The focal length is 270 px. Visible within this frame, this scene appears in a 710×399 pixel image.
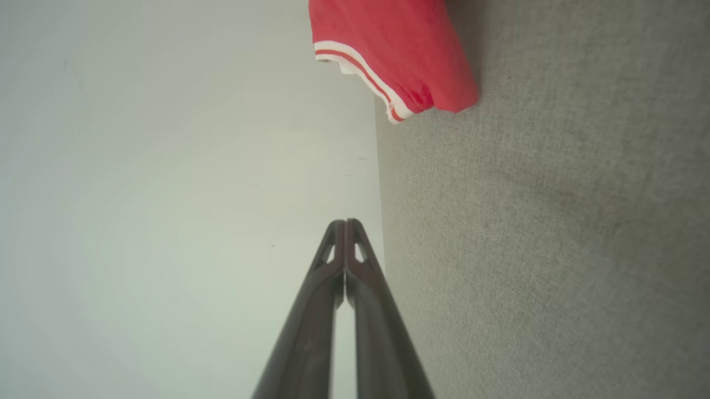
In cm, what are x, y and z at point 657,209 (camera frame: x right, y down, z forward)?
(8.6, 0.3, 7.3)

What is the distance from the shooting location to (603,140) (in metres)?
0.084

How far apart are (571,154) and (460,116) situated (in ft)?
0.236

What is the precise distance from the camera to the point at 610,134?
81 mm

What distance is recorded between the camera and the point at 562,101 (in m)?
0.095

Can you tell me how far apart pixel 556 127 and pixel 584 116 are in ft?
0.036

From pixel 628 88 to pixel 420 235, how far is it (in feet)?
0.615

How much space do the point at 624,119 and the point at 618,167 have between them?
0.047 feet

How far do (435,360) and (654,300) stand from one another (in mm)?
219

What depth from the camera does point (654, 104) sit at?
69 mm

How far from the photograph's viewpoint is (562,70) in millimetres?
92

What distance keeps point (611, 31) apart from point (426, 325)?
10.36 inches

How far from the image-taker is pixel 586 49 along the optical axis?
3.25 inches

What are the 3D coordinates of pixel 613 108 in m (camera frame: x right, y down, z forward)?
(0.078, -0.027, 0.079)

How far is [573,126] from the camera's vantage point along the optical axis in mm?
92

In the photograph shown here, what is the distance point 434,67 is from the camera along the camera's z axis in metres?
0.116

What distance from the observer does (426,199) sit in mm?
225

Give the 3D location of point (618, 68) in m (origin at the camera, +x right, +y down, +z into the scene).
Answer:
(0.077, -0.038, 0.076)
